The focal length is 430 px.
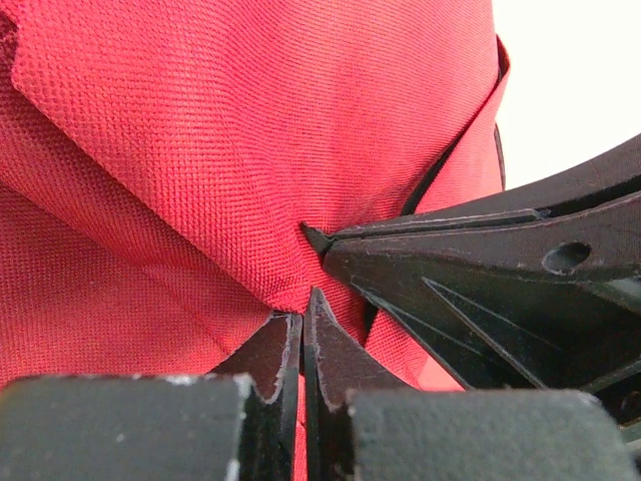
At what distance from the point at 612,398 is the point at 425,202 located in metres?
0.103

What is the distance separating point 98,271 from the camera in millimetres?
130

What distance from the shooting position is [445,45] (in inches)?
7.03

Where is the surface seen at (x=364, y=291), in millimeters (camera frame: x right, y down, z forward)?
(15, 17, 149)

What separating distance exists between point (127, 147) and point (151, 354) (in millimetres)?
80

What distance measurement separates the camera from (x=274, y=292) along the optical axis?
122 millimetres

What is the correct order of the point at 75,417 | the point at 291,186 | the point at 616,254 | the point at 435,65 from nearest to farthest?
the point at 75,417 < the point at 616,254 < the point at 291,186 < the point at 435,65

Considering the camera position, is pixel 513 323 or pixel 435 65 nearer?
pixel 513 323

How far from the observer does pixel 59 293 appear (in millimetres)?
126

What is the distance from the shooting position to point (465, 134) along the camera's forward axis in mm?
199

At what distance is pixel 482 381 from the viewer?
13.3 centimetres

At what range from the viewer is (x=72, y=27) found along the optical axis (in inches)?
3.22

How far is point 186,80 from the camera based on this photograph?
95 mm

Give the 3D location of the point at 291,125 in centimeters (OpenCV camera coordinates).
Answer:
(-0.9, -3.5, 13.2)

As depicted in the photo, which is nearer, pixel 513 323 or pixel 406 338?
pixel 513 323

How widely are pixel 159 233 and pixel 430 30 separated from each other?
13.0 cm

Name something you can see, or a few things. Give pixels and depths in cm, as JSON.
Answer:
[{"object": "red weave", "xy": [124, 150], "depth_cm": 9.1}]

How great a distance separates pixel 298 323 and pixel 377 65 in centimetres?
9.7
